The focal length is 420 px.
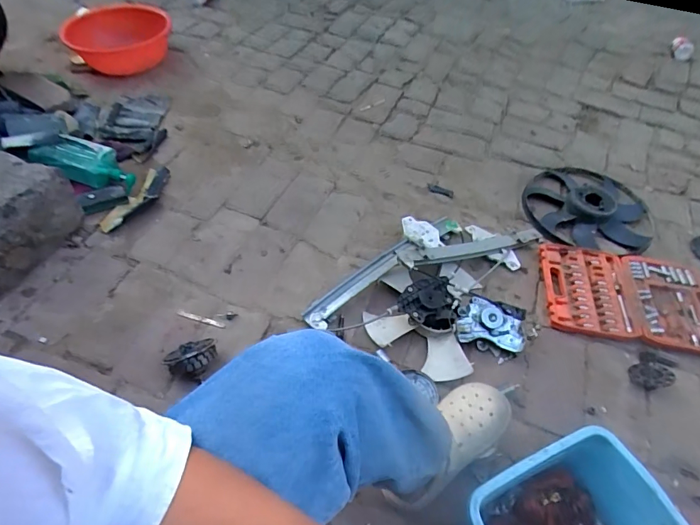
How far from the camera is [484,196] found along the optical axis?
118.9cm

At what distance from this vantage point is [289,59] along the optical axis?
1.617m

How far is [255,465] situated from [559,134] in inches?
54.65

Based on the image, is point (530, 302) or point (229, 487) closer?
point (229, 487)

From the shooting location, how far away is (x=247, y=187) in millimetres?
1184

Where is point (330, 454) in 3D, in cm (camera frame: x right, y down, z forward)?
(-1.6, 15.7, 34.4)

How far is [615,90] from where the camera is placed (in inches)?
56.75

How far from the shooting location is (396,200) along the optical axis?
1.170 meters

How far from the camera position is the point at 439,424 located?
1.953 feet

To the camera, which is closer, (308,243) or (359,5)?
(308,243)

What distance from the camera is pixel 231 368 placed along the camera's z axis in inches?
14.42

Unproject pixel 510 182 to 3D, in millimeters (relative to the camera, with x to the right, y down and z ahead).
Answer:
(462, -230, 1216)

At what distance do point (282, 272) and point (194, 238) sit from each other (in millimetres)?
253

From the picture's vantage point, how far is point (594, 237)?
1086mm

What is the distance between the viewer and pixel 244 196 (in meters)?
1.165

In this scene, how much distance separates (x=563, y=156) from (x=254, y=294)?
3.337 ft

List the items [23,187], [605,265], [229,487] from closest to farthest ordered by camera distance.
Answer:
[229,487]
[23,187]
[605,265]

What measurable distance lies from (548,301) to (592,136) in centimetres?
74.2

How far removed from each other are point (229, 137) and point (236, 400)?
110.1cm

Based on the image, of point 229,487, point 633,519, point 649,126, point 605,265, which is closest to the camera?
point 229,487

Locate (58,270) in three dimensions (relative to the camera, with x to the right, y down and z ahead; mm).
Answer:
(-657, 19, 952)

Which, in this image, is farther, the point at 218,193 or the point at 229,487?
the point at 218,193

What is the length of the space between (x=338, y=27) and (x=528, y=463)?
5.337 ft
